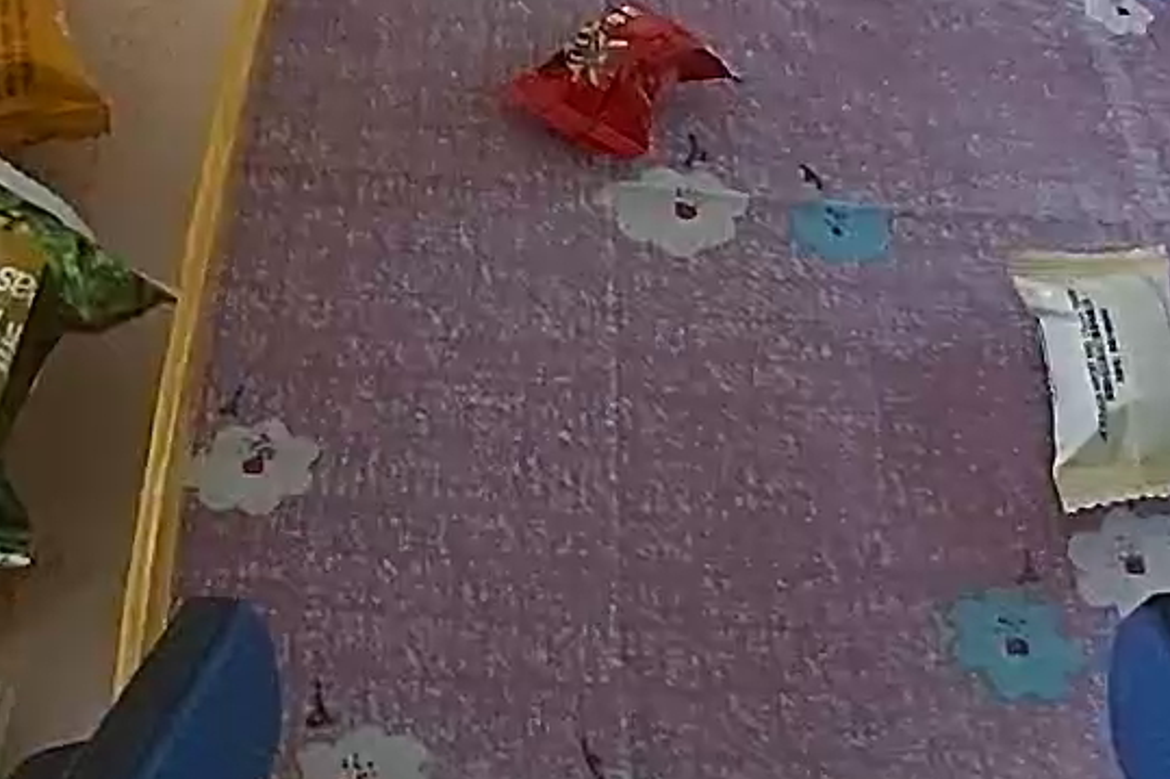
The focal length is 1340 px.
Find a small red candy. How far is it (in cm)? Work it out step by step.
Location: (595, 94)
Edges: (560, 135), (679, 24)
Apparent span = sqrt((679 - 560)**2 + (135 - 24)**2) = 163 px
Physical span ~ 3.2 cm
Distance from the camera = focal length * physical span / apparent span = 1340 * 3.2 / 163 = 26.3 cm
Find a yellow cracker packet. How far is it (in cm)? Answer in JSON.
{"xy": [1125, 415], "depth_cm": 23.0}
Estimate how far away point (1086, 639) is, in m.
0.215
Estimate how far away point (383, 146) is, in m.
0.254
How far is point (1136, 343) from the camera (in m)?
0.238
